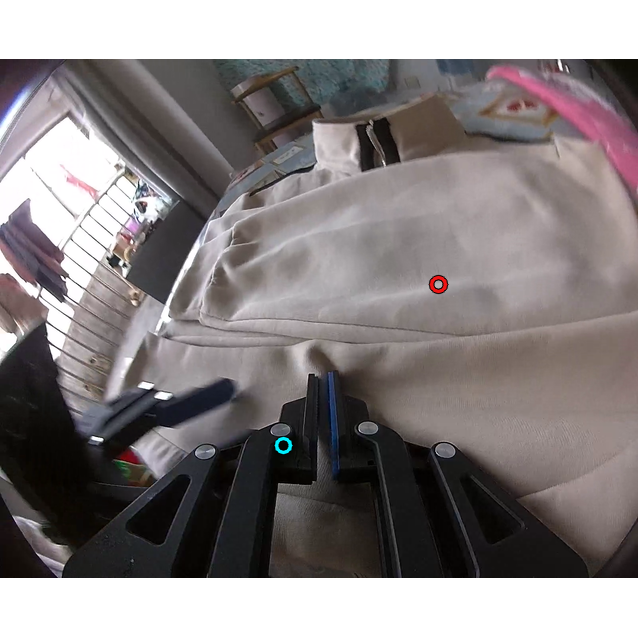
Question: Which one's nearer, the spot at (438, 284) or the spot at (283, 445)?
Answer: the spot at (283, 445)

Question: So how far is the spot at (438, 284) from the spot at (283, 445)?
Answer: 11 cm

